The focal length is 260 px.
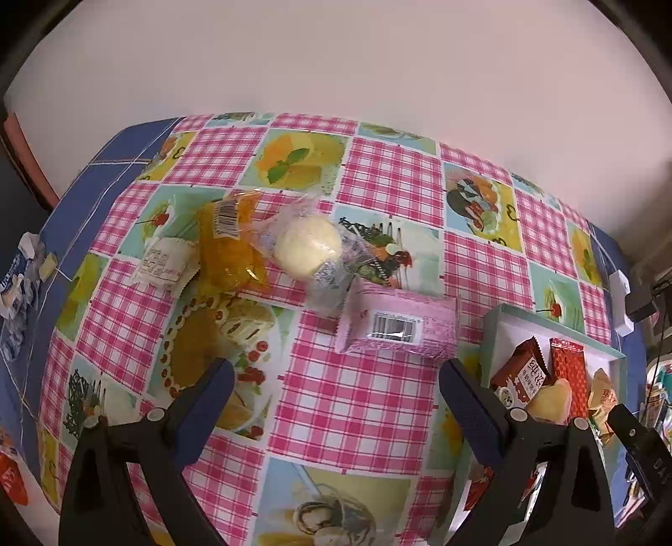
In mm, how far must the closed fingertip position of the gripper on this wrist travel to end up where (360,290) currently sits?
72

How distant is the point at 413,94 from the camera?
0.871 ft

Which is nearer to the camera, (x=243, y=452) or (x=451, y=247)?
(x=243, y=452)

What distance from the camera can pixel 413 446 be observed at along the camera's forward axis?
17.0 centimetres

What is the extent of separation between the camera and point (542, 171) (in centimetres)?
28.8

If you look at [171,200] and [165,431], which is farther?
[171,200]

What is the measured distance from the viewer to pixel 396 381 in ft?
0.631

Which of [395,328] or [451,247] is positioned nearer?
[395,328]

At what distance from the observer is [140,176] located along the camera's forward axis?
28.3cm

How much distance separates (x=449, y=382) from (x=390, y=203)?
8.46 inches

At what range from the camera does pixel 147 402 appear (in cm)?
16.6

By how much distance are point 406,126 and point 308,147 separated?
15.0 cm

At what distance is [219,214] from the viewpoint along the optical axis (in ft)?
0.637

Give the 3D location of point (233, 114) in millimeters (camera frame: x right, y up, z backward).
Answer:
(-166, 285, -329)

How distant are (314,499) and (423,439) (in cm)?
9.8

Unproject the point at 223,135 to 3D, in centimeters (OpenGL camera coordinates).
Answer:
(-16.4, 22.6, -30.7)

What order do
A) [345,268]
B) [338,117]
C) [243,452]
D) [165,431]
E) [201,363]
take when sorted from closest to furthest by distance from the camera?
[165,431]
[243,452]
[201,363]
[345,268]
[338,117]

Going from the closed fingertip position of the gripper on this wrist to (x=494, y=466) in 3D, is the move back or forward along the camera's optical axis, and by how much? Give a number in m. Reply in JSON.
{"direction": "back", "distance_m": 0.075}

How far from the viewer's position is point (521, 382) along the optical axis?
16.6 centimetres

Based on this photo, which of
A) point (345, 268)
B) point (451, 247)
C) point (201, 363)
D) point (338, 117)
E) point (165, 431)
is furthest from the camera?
point (338, 117)

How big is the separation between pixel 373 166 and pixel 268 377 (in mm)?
258

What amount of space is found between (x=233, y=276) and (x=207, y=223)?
0.051 m

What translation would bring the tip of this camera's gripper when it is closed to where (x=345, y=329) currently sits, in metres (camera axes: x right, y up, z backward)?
(0.008, 0.006, -0.050)

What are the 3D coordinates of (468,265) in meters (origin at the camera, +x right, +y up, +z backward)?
(0.139, 0.024, -0.243)

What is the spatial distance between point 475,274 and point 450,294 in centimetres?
4.2

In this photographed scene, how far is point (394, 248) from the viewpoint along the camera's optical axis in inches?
9.63

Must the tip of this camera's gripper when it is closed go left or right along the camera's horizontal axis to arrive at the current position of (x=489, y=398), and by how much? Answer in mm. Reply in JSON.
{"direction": "right", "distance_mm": 56}
